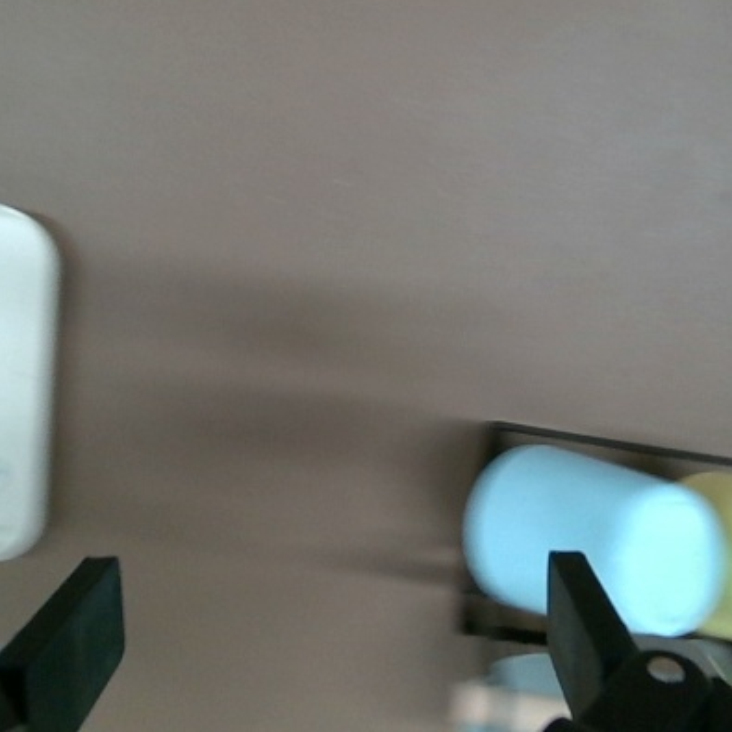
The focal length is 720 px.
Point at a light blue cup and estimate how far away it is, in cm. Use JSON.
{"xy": [647, 532], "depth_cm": 27.5}
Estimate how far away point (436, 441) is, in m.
0.431
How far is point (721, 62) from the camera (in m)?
0.399
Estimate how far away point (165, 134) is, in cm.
42.0
